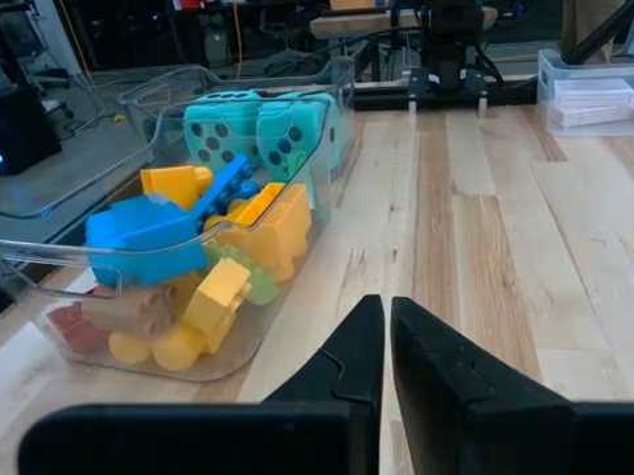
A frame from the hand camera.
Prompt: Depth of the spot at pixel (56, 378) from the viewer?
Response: Estimated at 11.7 in.

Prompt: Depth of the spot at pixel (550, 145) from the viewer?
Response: Estimated at 19.8 in.

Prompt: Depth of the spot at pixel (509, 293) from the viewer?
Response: Estimated at 11.8 in.

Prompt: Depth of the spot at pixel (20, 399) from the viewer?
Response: Estimated at 11.2 in.

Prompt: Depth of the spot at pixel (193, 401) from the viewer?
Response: Estimated at 10.3 in.

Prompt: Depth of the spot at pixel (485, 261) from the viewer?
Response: Estimated at 13.1 in.

